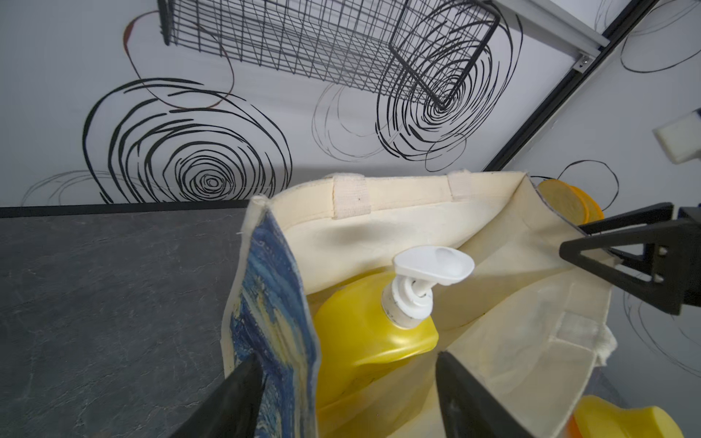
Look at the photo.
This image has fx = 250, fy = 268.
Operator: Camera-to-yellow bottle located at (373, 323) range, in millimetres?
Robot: 191
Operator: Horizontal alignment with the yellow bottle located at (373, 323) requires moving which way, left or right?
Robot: right
